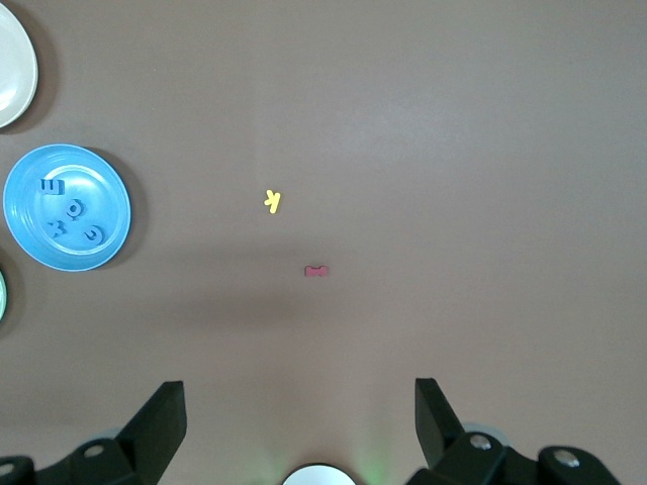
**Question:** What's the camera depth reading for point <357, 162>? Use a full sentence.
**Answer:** The estimated depth of point <357, 162> from the camera is 60.9 cm.

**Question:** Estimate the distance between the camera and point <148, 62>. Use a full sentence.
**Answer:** The camera's distance to point <148, 62> comes out to 58.9 cm.

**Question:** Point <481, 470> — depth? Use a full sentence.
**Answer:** By my estimate, point <481, 470> is 9.3 cm from the camera.

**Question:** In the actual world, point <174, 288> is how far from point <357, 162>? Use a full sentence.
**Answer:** The estimated distance from point <357, 162> to point <174, 288> is 36.3 cm.

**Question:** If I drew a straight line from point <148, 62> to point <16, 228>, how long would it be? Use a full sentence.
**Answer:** Point <16, 228> lies at a distance from point <148, 62> of about 33.2 cm.

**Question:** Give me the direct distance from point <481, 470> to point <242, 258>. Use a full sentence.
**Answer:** Measured in 3D, the distance from point <481, 470> to point <242, 258> is 57.2 cm.

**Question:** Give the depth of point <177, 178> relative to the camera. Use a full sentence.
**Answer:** The distance between the lens and point <177, 178> is 61.7 cm.

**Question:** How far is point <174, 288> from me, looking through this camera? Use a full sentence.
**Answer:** Point <174, 288> sits 64.8 cm from the camera.

